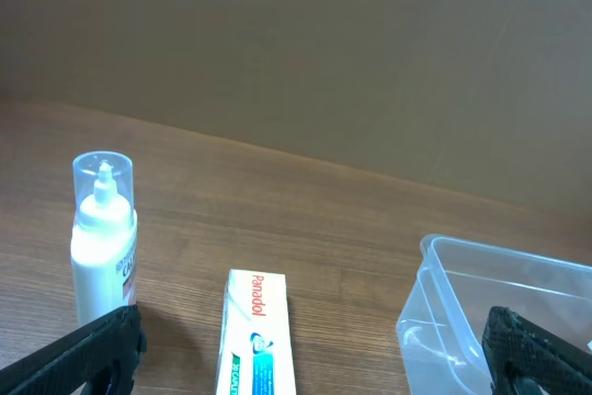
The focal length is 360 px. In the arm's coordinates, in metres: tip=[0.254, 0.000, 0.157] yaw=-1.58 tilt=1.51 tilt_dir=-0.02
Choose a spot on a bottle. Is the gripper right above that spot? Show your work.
Bottle: pixel (103, 236)
Where the gripper would land: below the image
Gap right in the image ≈ -0.105 m
Gap up in the image ≈ 0.095 m
Image right, in the arm's axes = (cos(yaw), sin(yaw)) = (cos(-1.58), sin(-1.58)) = (-0.009, -1.000)
Image up, in the arm's axes = (-sin(yaw), cos(yaw)) = (1.000, -0.009)
Move = gap right × image right + gap up × image up = -0.105 × (-0.009, -1.000) + 0.095 × (1.000, -0.009) = (0.096, 0.104) m
New position = tip + move = (0.254, 0.000) + (0.096, 0.104) = (0.350, 0.104) m
Distance to move = √(0.096² + 0.104²) = 0.142 m
Lined up (within 0.02 m)? 0.142 ≥ 0.02, so no
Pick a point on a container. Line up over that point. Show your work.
Container: pixel (573, 297)
Where the gripper would land: below the image
Gap right in the image ≈ 0.274 m
Gap up in the image ≈ 0.176 m
Image right, in the arm's axes = (cos(yaw), sin(yaw)) = (cos(-1.58), sin(-1.58)) = (-0.009, -1.000)
Image up, in the arm's axes = (-sin(yaw), cos(yaw)) = (1.000, -0.009)
Move = gap right × image right + gap up × image up = 0.274 × (-0.009, -1.000) + 0.176 × (1.000, -0.009) = (0.174, -0.276) m
New position = tip + move = (0.254, 0.000) + (0.174, -0.276) = (0.428, -0.276) m
Distance to move = √(0.174² + (-0.276)²) = 0.326 m
Lined up already (within 0.02 m)? 0.326 ≥ 0.02, so no
